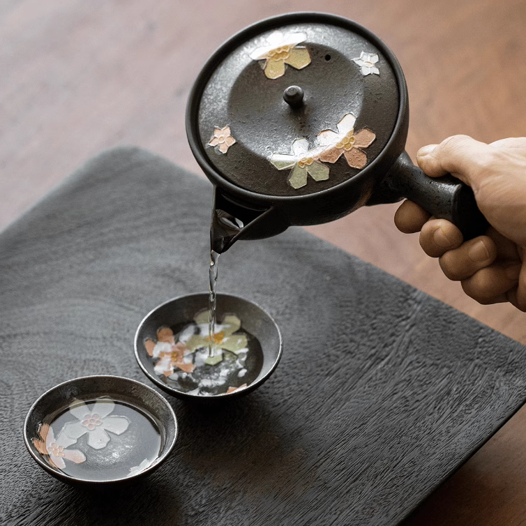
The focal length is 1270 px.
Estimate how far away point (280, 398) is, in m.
0.794
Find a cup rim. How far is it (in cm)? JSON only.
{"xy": [111, 481], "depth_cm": 69.6}
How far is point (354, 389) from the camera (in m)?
0.800
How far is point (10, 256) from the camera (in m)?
0.874
